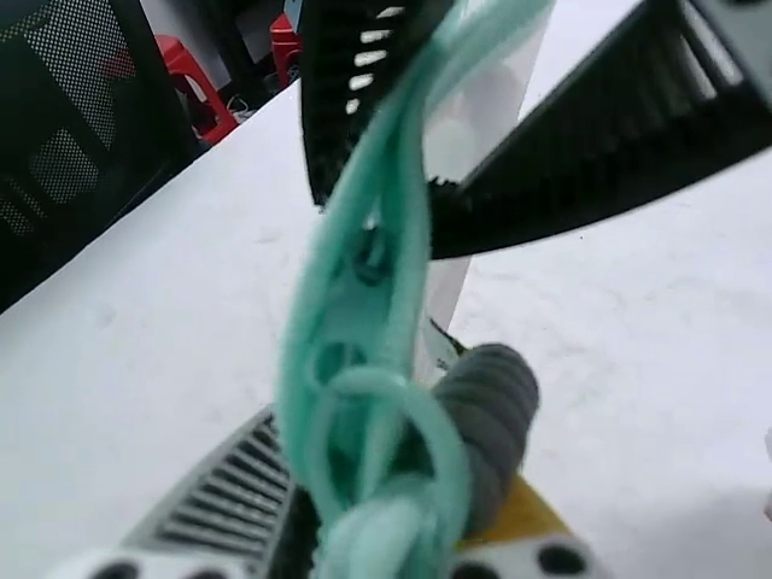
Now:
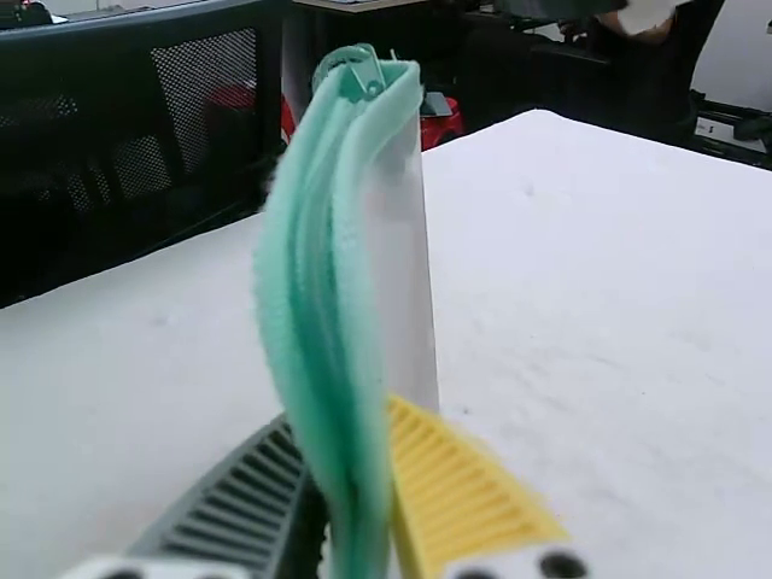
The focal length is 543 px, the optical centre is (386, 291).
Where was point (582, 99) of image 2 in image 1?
out of view
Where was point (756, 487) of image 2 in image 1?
[707, 309]
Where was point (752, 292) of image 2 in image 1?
hidden
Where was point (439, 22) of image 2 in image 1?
out of view
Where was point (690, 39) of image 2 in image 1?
out of view
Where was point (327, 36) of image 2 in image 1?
out of view
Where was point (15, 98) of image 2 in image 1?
out of view
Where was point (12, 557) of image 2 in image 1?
out of view
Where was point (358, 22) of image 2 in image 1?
out of view
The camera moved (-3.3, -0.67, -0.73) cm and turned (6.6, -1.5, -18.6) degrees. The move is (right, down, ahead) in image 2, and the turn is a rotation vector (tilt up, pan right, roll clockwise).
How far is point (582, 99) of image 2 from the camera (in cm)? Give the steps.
In image 1: out of view, so can't triangulate
Depth ≈ 153.4 cm
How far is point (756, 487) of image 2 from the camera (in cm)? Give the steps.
In image 1: (707, 309)
Lens distortion: small
Corrected for the turn = (707, 309) rotated by (-6.6, 1.5, 18.6) degrees = (700, 480)
Parallax in x = 700 - 756 = -56 px
Pixels from centre = 700 - 386 = 314 px
Depth = (focal length × move right - pixels from centre × move ahead) / parallax = (543 × (-3.3) - 314 × (-0.73)) / (-56) = (-1791.9 - (-229.22)) / (-56) = -1562.68 / (-56) = 27.9 cm
